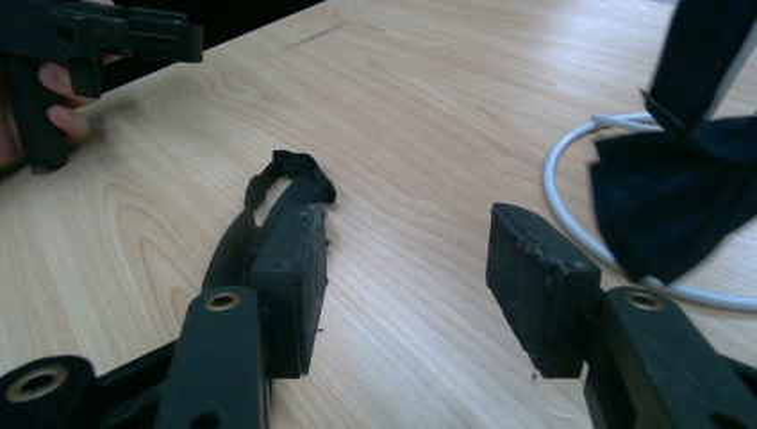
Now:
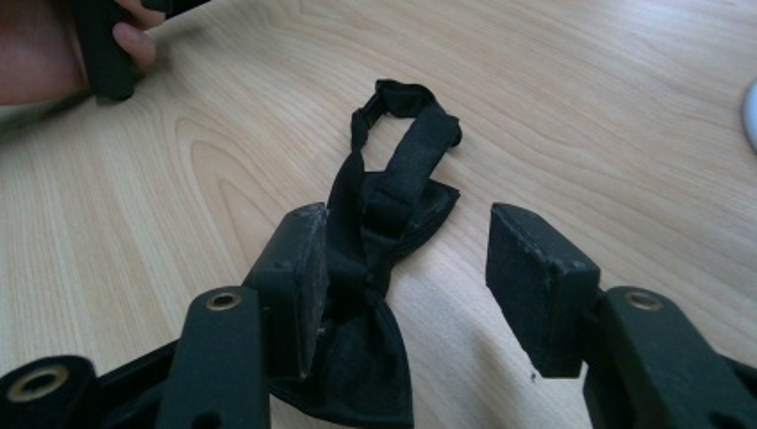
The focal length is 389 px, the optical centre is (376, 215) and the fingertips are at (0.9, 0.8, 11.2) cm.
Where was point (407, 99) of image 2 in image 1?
[298, 165]
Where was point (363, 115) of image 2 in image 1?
[259, 180]
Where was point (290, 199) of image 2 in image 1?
[197, 251]
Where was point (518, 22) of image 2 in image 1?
[398, 96]
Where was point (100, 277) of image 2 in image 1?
[25, 328]
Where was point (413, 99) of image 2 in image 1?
[302, 165]
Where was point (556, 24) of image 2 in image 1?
[426, 98]
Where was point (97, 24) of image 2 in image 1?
[33, 106]
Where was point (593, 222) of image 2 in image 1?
[428, 258]
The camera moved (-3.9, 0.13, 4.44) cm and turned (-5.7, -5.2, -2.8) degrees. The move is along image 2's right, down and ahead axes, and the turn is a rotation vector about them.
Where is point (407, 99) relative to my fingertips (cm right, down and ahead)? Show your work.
Same point in image 1: (298, 165)
Lens distortion: small
With the camera's turn undone = (298, 165) rotated by (5.7, 5.2, 2.8) degrees = (337, 123)
Shift in x = 337 - 407 = -70 px
Pixels from centre = 337 - 376 = -39 px
Depth = (focal length * move right - pixels from centre * move ahead) / shift = (389 * (-3.9) - (-39) * 4.44) / (-70) = (-1517.1 - (-173.16)) / (-70) = -1343.94 / (-70) = 19.2 cm
Right of the camera = (x - centre x) * depth / focal length = (407 - 376) * 19.2 / 389 = 1.5 cm
Down from the camera = (y - centre y) * depth / focal length = (99 - 215) * 19.2 / 389 = -5.7 cm
From the fingertips = (right, down, depth) - fingertips = (1.5, -5.7, 19.2) - (0.9, 0.8, 11.2) = (0.6, -6.5, 8.0) cm
Would closing now pinch that exact spot? no
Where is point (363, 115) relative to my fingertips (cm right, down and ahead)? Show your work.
Same point in image 1: (259, 180)
Lens distortion: small
With the camera's turn undone = (259, 180) rotated by (5.7, 5.2, 2.8) degrees = (298, 137)
Shift in x = 298 - 363 = -65 px
Pixels from centre = 298 - 376 = -78 px
Depth = (focal length * move right - pixels from centre * move ahead) / shift = (389 * (-3.9) - (-78) * 4.44) / (-65) = (-1517.1 - (-346.32)) / (-65) = -1170.78 / (-65) = 18.0 cm
Right of the camera = (x - centre x) * depth / focal length = (363 - 376) * 18.0 / 389 = -0.6 cm
Down from the camera = (y - centre y) * depth / focal length = (115 - 215) * 18.0 / 389 = -4.6 cm
From the fingertips = (right, down, depth) - fingertips = (-0.6, -4.6, 18.0) - (0.9, 0.8, 11.2) = (-1.5, -5.4, 6.8) cm
Would closing now pinch that exact spot? no
